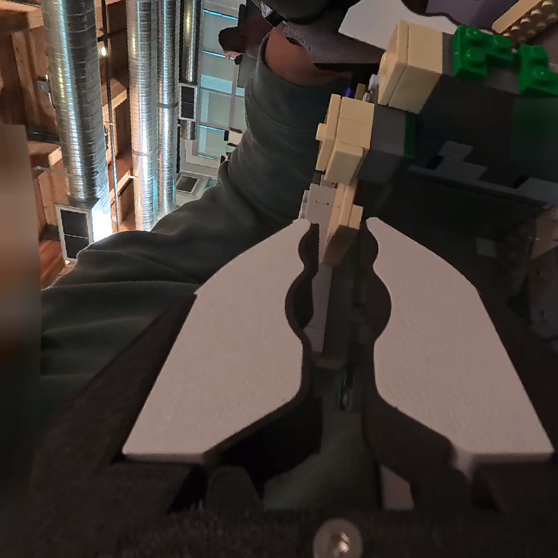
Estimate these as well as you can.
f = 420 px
| distance from camera to the spot at (185, 259) | 428 millimetres |
| distance camera to the spot at (427, 117) | 113 millimetres |
| the brick model located at (488, 130) depth from viewpoint | 113 millimetres |
| distant one of the spot at (140, 546), the spot at (234, 168) | the spot at (234, 168) |
| camera-to-spot at (281, 516) distance | 55 millimetres |
